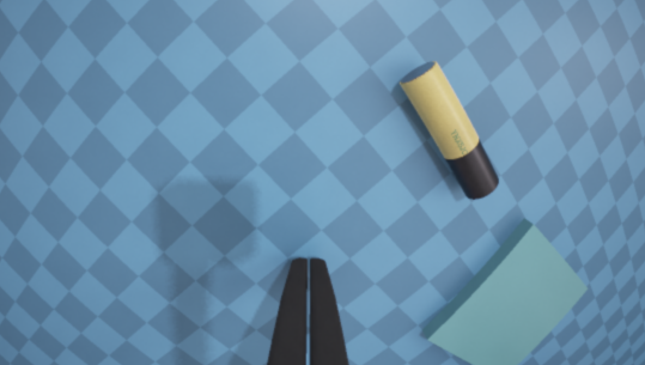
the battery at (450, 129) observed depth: 11.7 centimeters
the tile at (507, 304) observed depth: 15.4 centimeters
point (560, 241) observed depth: 15.7 centimeters
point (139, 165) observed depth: 12.2 centimeters
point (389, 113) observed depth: 12.8 centimeters
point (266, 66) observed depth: 11.8 centimeters
